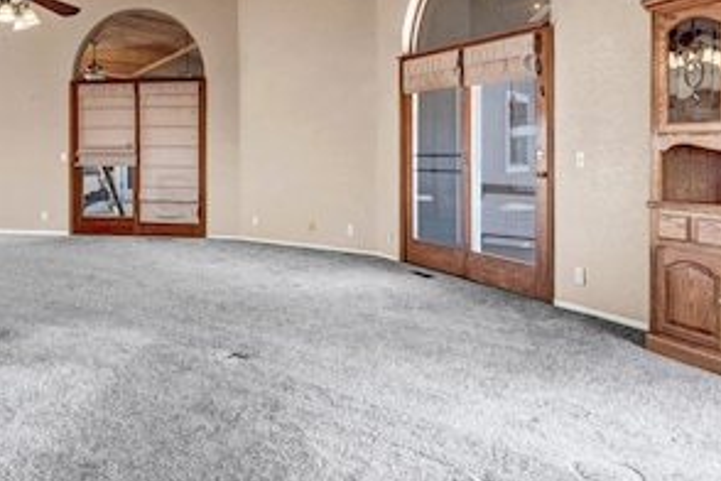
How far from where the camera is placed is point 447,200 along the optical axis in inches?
255

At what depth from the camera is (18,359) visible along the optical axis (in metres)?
3.54

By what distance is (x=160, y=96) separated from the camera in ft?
27.1

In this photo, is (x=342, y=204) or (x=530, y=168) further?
(x=342, y=204)

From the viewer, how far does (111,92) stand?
835 cm

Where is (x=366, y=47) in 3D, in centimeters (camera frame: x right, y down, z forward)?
(3, -200, 715)

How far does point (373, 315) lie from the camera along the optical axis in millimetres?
4831

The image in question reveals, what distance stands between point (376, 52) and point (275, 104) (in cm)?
128

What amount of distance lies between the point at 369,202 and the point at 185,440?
479cm

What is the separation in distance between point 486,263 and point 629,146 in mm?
1631

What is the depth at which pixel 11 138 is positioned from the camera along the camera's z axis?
8.56 m

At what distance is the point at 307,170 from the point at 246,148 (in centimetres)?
83

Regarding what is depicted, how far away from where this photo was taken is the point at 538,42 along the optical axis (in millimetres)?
5320

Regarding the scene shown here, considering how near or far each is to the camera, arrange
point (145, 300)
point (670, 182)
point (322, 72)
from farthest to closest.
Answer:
point (322, 72) > point (145, 300) > point (670, 182)

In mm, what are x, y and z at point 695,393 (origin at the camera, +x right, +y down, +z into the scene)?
(1456, 662, 3591)

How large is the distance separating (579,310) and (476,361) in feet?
4.86

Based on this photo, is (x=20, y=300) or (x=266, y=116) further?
(x=266, y=116)

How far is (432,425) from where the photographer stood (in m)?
3.03

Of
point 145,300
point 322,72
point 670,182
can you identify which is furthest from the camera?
point 322,72

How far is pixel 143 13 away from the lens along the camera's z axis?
8.16m

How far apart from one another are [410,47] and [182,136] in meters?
3.14

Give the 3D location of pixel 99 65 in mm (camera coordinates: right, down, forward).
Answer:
(-3429, -2293, 8504)
